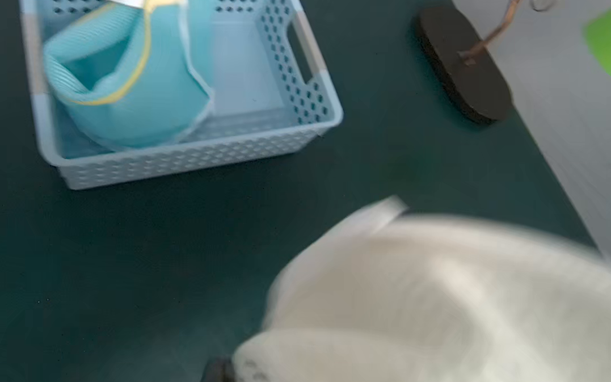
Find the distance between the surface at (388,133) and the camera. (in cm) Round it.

Close to 56 centimeters.

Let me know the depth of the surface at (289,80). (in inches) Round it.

I'd say 19 inches.

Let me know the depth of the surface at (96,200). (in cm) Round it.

Close to 35 centimeters.

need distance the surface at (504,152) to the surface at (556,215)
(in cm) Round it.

Approximately 11 centimeters.

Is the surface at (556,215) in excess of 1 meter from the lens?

Nope.

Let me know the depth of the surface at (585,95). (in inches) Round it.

That's 27 inches.

